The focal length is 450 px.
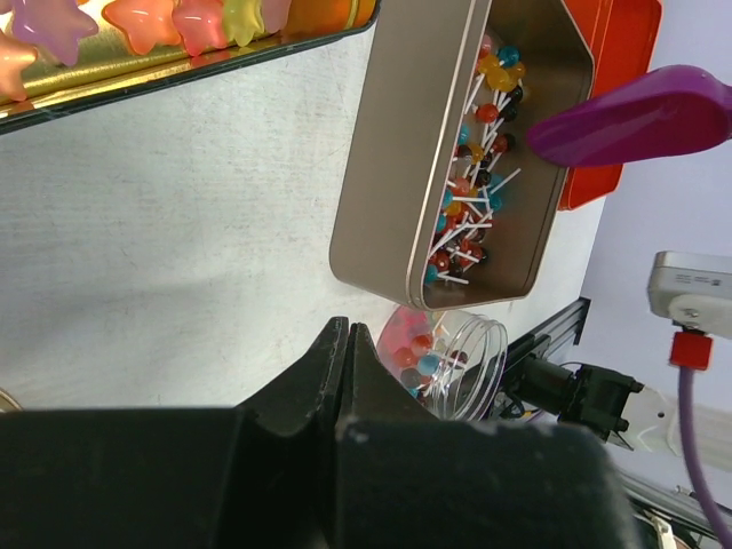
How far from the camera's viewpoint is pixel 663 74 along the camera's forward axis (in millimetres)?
270

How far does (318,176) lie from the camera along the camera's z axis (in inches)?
8.95

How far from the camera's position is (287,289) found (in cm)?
23.3

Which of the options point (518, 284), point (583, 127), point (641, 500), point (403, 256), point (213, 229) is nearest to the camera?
point (213, 229)

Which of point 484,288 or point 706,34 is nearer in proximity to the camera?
point 484,288

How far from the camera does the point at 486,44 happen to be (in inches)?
11.66

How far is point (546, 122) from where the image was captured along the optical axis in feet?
1.029

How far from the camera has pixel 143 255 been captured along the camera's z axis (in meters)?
0.169

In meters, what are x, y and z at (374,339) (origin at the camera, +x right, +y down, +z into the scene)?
(0.008, 0.041, 0.311)

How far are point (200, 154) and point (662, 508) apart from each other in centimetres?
91.6

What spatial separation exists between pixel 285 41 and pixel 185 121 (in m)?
0.050

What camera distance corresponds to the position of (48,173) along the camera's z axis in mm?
138

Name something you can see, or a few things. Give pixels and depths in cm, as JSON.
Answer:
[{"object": "beige rectangular metal tin", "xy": [389, 172], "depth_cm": 22.0}]

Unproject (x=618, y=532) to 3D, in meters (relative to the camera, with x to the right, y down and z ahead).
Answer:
(0.016, 0.016, 0.028)

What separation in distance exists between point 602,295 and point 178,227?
0.810 m

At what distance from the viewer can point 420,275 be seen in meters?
0.213

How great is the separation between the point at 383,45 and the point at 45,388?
20.7cm

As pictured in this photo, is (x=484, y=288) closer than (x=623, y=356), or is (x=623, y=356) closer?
(x=484, y=288)
